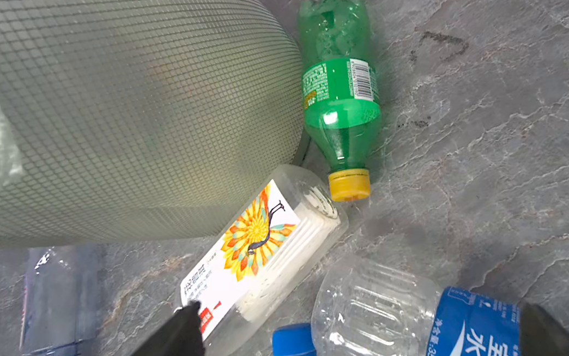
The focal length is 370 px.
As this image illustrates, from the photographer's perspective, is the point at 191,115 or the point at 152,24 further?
the point at 191,115

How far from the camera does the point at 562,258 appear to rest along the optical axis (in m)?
0.218

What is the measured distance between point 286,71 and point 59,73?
0.175 m

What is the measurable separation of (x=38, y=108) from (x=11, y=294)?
0.456 m

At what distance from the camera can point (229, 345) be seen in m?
0.313

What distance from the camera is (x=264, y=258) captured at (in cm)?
26.9

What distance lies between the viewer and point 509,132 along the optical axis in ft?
0.800

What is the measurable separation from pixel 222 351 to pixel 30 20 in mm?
243

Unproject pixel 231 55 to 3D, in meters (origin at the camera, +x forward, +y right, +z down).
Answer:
(0.248, -0.034, -0.078)

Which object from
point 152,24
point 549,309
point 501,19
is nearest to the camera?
point 152,24

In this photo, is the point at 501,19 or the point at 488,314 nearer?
the point at 488,314

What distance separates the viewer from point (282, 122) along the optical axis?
0.310m

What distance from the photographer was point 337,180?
0.894 feet

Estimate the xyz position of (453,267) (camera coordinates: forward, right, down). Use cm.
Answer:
(25.6, 12.2, 6.0)

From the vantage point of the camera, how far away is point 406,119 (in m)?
0.289

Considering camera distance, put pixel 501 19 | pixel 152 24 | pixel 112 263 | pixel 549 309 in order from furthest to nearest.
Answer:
pixel 112 263 > pixel 501 19 > pixel 549 309 > pixel 152 24

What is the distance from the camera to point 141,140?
0.217 metres

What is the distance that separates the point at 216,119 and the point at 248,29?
68 millimetres

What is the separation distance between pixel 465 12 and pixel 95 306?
0.448m

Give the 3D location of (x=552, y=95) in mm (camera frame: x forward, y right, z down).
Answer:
(229, 194, -54)

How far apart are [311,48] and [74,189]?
0.177 metres

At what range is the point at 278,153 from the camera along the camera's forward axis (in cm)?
32.1

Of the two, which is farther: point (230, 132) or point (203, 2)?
point (230, 132)
